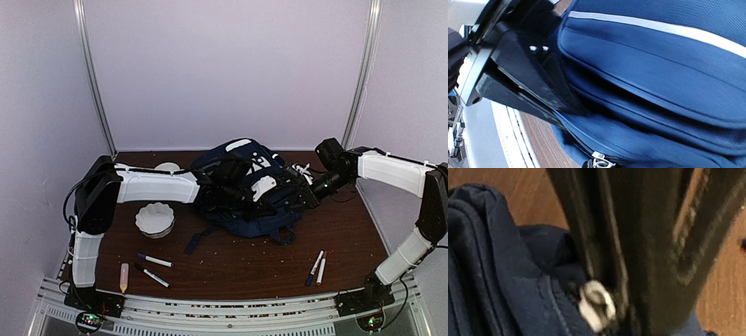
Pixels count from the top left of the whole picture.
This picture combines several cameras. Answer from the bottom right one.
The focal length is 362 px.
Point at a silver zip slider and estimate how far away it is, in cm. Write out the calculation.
Location: (598, 305)
Edges: (582, 286), (610, 323)
Size in the image = √((610 − 582)² + (323 − 286)²) = 46 px
Physical size ≈ 1.1 cm
Distance from the camera = focal length × physical size / size in the image = 362 × 1.1 / 46 = 8.7 cm
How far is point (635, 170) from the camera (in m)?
0.066
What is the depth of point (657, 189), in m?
0.070
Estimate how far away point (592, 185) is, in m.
0.081
